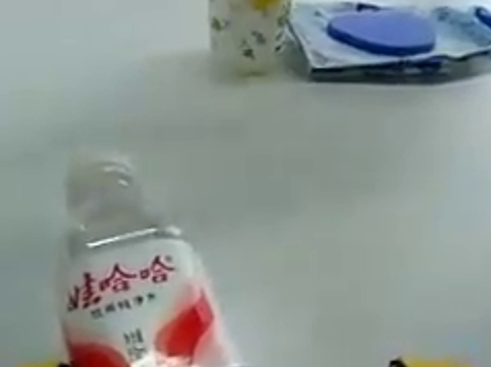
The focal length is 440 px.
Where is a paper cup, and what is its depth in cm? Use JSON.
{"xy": [246, 34], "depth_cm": 28.6}
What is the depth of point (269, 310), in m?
0.179
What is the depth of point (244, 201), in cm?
22.3
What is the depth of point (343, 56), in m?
0.327
